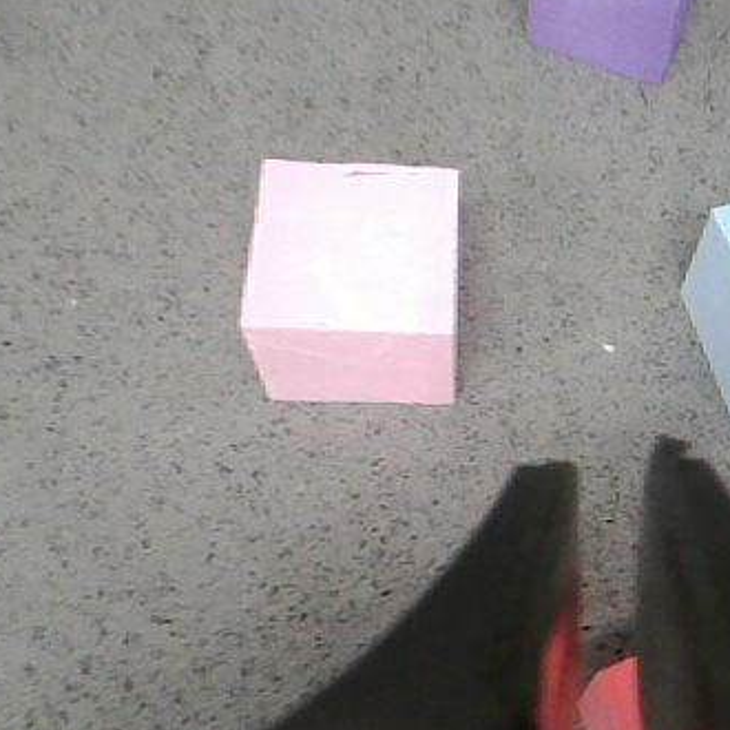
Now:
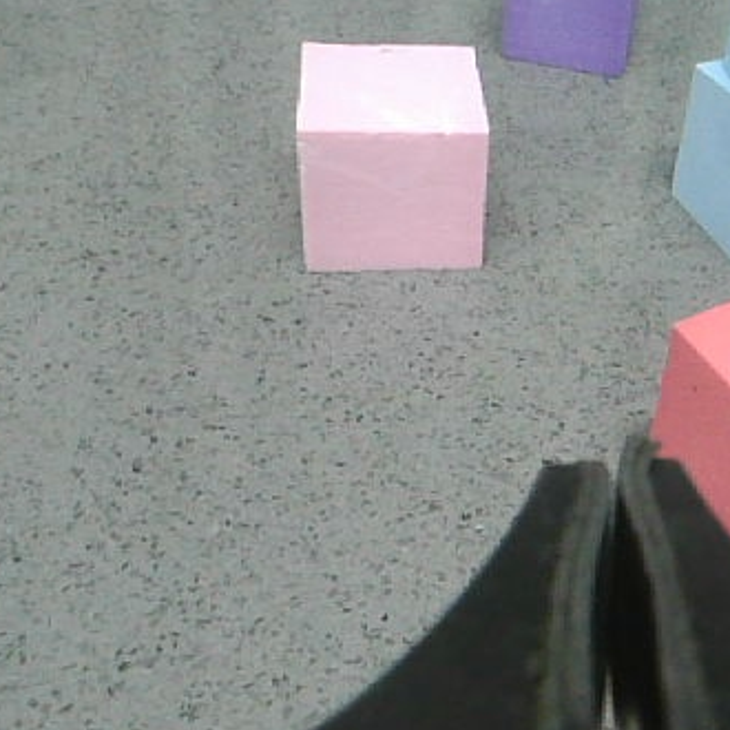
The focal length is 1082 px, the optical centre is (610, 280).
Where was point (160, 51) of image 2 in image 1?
[141, 23]
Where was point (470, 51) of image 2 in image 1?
[453, 179]
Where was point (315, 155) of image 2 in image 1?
[264, 341]
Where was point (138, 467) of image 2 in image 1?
[87, 668]
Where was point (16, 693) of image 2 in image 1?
out of view
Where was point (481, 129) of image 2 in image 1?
[444, 319]
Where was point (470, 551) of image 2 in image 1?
out of view
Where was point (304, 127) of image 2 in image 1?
[248, 324]
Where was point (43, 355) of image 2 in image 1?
[2, 508]
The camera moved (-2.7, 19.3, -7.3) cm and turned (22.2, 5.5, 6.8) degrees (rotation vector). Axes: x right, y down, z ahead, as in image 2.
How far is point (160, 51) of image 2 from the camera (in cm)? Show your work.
Same point in image 1: (141, 23)
Lens distortion: small
Without the rotation = (141, 23) rotated by (-22.2, -5.5, -6.8) degrees = (11, 512)
Disparity in y = 512 - 51 = 461 px
Pixels from centre = 512 - 280 = 232 px
Depth = (focal length × move down - pixels from centre × move ahead) / disparity = (1082 × 19.3 - 232 × (-7.3)) / 461 = (20882.6 - (-1693.6)) / 461 = 22576.2 / 461 = 49.0 cm
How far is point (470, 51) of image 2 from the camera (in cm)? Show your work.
Same point in image 1: (453, 179)
Lens distortion: small
Without the rotation = (453, 179) rotated by (-22.2, -5.5, -6.8) degrees = (349, 637)
Disparity in y = 637 - 51 = 586 px
Pixels from centre = 637 - 280 = 357 px
Depth = (focal length × move down - pixels from centre × move ahead) / disparity = (1082 × 19.3 - 357 × (-7.3)) / 586 = (20882.6 - (-2606.1)) / 586 = 23488.7 / 586 = 40.1 cm
